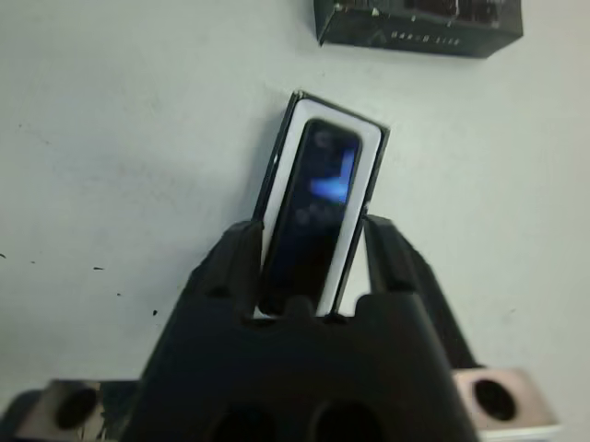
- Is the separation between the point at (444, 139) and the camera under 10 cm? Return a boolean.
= false
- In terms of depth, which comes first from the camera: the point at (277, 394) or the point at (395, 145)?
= point at (277, 394)
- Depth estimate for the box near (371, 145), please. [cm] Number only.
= 13
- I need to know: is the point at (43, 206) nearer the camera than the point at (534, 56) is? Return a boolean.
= true
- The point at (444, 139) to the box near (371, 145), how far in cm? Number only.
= 7
